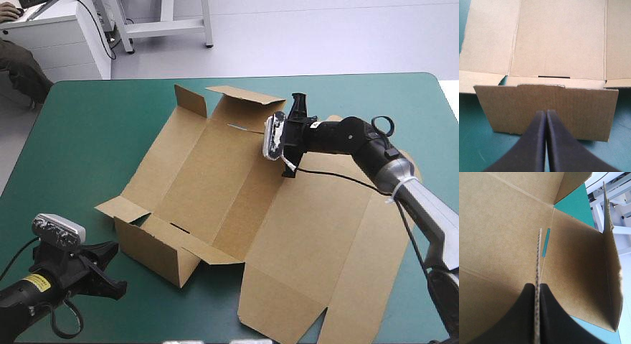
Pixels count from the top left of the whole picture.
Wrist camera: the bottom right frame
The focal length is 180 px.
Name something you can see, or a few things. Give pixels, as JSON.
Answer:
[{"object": "box", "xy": [474, 225]}]

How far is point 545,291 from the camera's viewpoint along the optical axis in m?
0.106

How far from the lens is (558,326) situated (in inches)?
2.89

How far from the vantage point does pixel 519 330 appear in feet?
0.224

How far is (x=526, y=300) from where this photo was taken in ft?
0.310

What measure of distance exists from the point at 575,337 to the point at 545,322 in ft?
0.052

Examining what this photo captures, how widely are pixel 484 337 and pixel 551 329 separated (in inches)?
0.99

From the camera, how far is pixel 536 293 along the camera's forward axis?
0.342 ft

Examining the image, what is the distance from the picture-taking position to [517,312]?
0.272 ft

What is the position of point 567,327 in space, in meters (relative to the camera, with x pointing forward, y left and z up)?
(0.073, -0.009, -0.028)

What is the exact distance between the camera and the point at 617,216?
188.3cm

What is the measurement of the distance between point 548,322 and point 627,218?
6.865ft

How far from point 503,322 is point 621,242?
190.2 cm

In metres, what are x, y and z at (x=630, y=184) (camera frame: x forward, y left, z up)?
(1.028, -0.484, 0.421)

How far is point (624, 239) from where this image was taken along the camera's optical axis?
1.878 m
